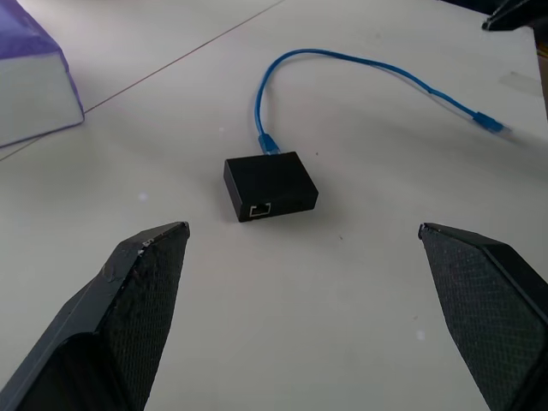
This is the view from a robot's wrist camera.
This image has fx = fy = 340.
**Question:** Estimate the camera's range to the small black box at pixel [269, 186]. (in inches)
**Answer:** Maybe 8.5 inches.

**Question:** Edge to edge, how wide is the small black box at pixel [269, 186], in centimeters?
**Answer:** About 5.3 centimeters, judging by the image.

